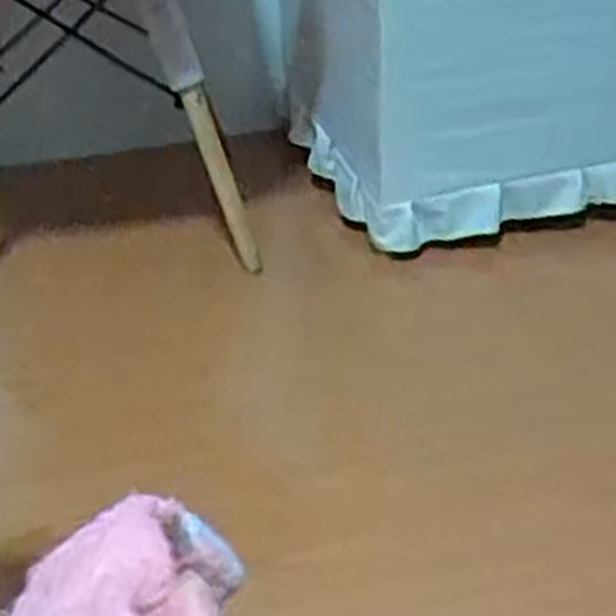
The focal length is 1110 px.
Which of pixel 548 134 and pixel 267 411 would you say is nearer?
pixel 267 411

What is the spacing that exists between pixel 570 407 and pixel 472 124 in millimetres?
428

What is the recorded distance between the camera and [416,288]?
1252mm

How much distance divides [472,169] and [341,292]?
0.746 feet

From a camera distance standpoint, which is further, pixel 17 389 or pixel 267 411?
pixel 17 389

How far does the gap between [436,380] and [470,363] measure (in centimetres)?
4.6

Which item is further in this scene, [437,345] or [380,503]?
[437,345]

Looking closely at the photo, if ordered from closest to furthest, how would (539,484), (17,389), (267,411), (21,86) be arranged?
(539,484), (267,411), (17,389), (21,86)

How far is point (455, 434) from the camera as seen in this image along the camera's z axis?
1.038 metres

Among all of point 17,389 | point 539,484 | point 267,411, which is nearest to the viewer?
point 539,484

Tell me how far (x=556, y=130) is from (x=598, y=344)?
0.314 metres

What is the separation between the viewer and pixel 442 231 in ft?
4.437

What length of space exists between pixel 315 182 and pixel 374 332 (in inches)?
16.52

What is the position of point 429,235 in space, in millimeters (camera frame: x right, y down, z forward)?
(149, -89, 1358)

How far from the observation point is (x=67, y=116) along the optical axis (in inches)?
57.50

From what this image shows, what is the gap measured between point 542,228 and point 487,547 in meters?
0.533

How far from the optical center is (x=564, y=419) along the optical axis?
1.033 m

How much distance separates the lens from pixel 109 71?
1343mm

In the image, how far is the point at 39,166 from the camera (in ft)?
5.199

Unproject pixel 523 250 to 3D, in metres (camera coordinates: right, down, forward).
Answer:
(0.255, -0.069, 1.321)

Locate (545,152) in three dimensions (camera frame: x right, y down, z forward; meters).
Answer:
(0.284, -0.185, 1.321)

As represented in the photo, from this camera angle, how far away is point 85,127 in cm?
146.4

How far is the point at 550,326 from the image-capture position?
1.178 metres
